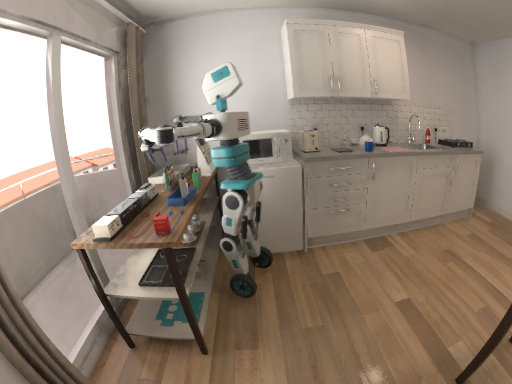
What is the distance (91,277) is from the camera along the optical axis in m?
0.960

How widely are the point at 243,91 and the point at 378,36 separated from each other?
5.042 ft

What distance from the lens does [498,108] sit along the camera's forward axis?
1.877 meters

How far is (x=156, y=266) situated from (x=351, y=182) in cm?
170.1

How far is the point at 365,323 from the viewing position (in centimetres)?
124.5

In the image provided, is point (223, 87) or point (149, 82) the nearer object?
point (223, 87)

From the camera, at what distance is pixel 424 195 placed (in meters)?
2.057

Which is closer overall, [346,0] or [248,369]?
[248,369]

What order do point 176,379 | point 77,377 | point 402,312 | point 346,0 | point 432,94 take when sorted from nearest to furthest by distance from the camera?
point 77,377, point 176,379, point 402,312, point 346,0, point 432,94

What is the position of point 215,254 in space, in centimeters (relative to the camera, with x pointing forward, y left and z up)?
(203.1, 36.3, -55.9)

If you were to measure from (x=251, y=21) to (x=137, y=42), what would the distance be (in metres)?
1.175

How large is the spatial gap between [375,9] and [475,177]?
2.329 meters

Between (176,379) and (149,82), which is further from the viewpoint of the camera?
(149,82)

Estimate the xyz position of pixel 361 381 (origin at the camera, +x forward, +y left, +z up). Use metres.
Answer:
(0.859, -0.553, -0.993)

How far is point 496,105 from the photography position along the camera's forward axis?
190.1 cm

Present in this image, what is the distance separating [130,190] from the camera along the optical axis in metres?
1.998

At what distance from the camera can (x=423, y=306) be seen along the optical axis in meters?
1.231

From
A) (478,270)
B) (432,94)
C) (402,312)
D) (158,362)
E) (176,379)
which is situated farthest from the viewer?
(432,94)

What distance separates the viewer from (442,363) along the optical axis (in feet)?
2.532

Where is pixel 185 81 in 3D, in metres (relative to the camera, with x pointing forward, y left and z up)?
(2.184, 0.734, 1.150)

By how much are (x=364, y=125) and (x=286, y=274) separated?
1.794 meters

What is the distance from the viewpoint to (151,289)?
1099 millimetres

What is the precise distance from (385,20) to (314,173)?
7.118ft
